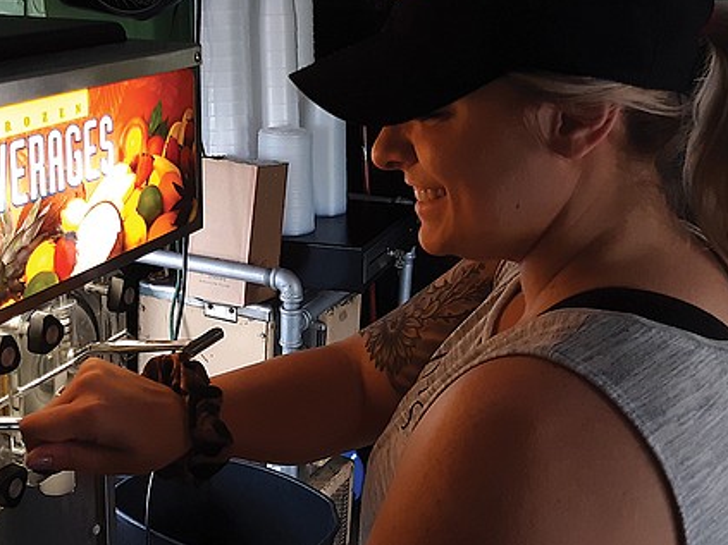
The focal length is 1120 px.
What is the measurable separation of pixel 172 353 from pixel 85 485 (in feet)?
0.80

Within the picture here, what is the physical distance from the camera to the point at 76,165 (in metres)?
1.03

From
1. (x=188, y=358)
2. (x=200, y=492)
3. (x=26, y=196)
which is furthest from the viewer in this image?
(x=200, y=492)

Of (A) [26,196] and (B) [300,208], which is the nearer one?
(A) [26,196]

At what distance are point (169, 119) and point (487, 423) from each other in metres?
0.48

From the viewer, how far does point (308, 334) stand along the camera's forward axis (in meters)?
2.62

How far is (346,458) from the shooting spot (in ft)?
9.38

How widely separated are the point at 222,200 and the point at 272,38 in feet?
1.60

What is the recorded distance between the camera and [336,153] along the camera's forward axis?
288cm

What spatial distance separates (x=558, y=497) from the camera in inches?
33.4

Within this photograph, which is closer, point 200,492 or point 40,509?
point 40,509

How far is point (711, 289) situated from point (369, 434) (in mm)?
524

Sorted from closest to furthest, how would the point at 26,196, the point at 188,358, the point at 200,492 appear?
1. the point at 26,196
2. the point at 188,358
3. the point at 200,492

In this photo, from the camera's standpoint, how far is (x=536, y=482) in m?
0.85

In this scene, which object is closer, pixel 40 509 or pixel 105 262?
pixel 105 262

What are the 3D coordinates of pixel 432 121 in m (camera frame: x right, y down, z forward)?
(0.06, -0.13, 0.96)

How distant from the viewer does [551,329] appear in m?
0.95

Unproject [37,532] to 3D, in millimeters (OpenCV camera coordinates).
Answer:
(-388, 310, 1302)

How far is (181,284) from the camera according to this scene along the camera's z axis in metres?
1.47

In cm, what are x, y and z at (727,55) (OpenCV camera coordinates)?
(34, -20, 109)

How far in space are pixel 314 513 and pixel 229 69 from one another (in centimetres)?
106

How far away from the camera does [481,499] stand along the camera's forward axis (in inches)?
33.4

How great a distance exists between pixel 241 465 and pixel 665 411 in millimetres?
1575
